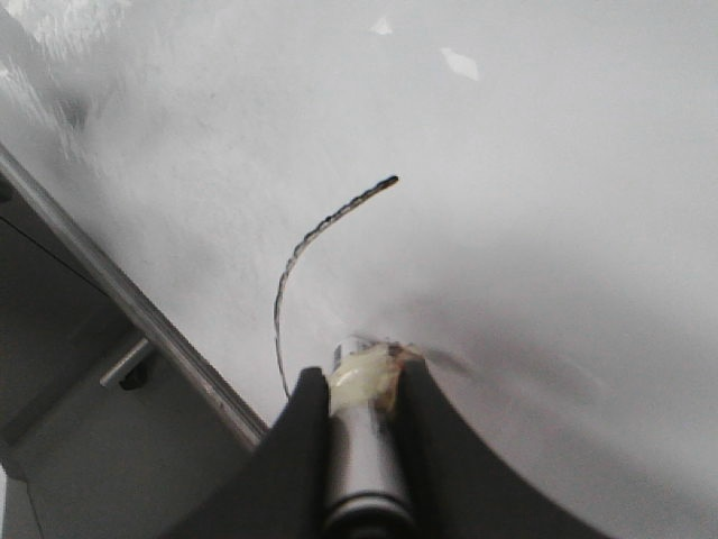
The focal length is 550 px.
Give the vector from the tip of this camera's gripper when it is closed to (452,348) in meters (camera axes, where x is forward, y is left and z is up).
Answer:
(0.055, -0.027, 0.003)

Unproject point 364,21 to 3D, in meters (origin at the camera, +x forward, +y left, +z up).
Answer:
(0.169, 0.000, 0.072)

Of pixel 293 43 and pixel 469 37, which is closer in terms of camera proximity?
pixel 469 37

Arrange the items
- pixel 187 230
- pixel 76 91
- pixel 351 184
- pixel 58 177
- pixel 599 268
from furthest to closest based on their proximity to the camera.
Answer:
pixel 58 177 → pixel 76 91 → pixel 187 230 → pixel 351 184 → pixel 599 268

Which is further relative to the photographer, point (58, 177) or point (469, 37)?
point (58, 177)

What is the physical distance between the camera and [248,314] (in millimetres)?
237

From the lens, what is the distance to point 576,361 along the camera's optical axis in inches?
5.80

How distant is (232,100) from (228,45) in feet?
0.066

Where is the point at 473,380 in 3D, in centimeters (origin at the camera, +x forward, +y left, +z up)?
(16.9, -3.4, -3.8)

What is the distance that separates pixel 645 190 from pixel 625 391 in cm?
5.1

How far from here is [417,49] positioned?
0.159m

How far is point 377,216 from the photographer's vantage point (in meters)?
0.180

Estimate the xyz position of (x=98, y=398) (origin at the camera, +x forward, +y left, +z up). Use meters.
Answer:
(1.390, 0.665, -0.352)

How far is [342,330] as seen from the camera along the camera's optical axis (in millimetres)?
202

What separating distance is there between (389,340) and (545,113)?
8.9cm

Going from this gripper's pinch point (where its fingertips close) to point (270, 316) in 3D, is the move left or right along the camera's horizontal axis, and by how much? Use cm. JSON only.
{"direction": "left", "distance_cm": 3.9}

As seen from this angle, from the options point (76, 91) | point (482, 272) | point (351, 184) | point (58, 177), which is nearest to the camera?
point (482, 272)

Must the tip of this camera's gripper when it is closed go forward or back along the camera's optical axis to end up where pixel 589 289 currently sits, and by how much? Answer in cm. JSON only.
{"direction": "forward", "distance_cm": 2.4}

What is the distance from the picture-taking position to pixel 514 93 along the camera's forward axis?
14.3 cm

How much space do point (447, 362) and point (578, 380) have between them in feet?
0.134

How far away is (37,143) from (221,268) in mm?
193

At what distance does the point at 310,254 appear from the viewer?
0.205 m

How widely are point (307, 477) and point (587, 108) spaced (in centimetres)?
10.7

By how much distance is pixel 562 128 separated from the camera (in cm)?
13.7

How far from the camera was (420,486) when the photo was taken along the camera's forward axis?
80 millimetres

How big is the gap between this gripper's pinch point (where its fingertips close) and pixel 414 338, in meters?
0.066

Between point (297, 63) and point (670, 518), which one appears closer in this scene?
point (670, 518)
